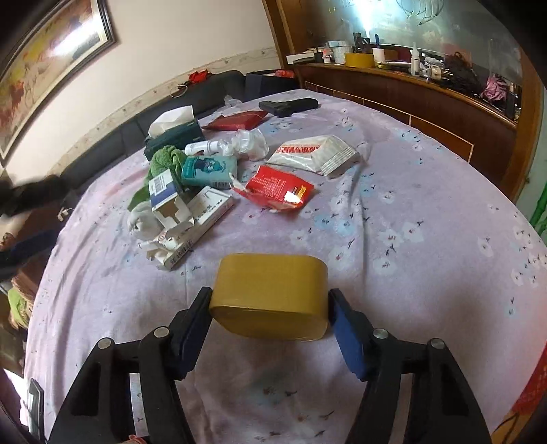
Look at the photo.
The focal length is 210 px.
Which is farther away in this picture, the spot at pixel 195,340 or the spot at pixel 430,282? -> the spot at pixel 430,282
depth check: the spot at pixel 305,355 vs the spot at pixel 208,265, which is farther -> the spot at pixel 208,265
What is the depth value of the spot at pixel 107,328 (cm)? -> about 16 cm
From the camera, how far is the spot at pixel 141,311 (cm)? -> about 17 cm
